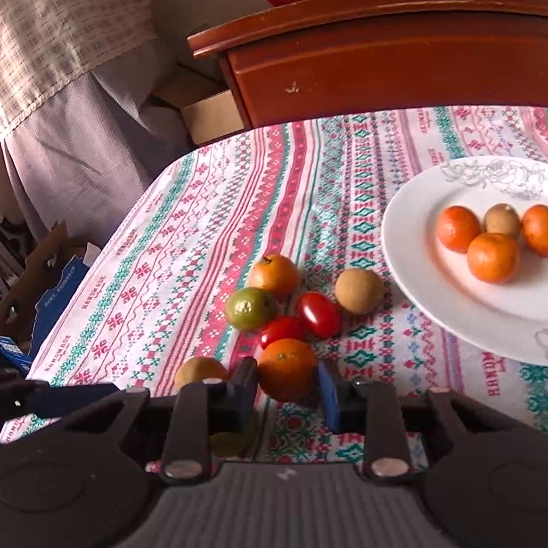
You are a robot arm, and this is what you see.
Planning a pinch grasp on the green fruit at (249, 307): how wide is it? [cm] 3.1
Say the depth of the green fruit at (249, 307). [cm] 20.6
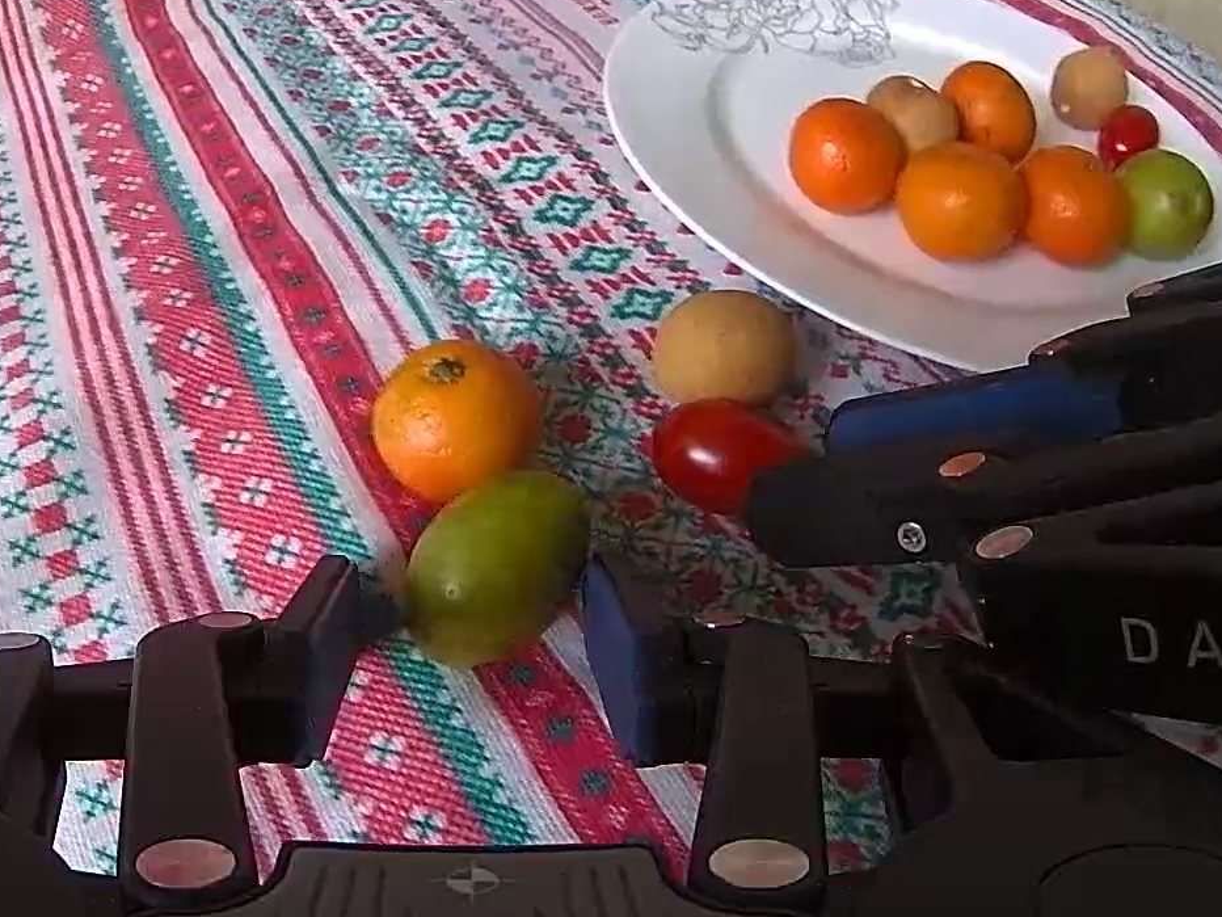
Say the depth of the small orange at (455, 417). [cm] 18.0
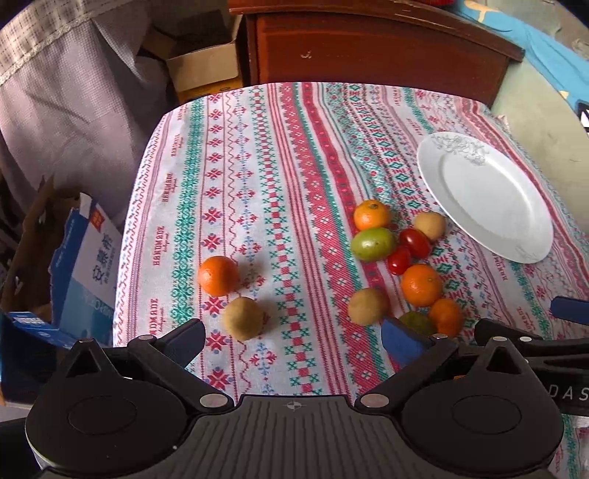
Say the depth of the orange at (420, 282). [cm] 19.4
